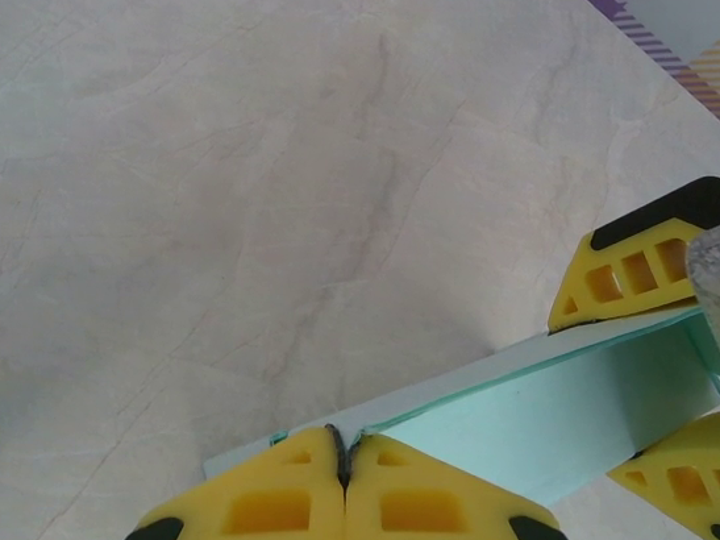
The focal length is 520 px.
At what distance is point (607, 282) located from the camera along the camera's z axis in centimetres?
15.7

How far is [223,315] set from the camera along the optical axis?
22.4 cm

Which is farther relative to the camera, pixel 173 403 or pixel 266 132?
pixel 266 132

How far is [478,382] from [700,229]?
0.065 metres

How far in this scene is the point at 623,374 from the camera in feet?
0.508

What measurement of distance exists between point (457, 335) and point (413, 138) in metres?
0.123

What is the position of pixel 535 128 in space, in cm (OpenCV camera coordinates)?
(12.3, -10.0, 36.6)

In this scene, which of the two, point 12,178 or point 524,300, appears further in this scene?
point 524,300

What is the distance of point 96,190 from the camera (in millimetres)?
225

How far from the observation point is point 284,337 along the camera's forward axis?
23.1 cm

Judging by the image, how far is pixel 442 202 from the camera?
0.303 meters

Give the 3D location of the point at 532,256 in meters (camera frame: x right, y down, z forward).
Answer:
(0.103, -0.008, 0.313)

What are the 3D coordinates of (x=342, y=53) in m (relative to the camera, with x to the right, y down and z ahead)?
(-0.011, -0.136, 0.323)

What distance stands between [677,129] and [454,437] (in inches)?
16.96

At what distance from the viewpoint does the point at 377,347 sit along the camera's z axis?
0.813 ft

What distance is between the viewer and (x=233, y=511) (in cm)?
6.6

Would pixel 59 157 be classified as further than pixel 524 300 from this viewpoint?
No

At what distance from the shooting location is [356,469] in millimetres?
75

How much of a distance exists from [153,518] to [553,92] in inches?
16.09

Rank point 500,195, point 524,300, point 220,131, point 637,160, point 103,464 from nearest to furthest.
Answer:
point 103,464
point 220,131
point 524,300
point 500,195
point 637,160

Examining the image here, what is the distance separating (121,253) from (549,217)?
0.830 ft

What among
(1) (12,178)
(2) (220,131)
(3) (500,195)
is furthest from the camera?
(3) (500,195)

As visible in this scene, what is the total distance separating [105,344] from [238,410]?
0.059m
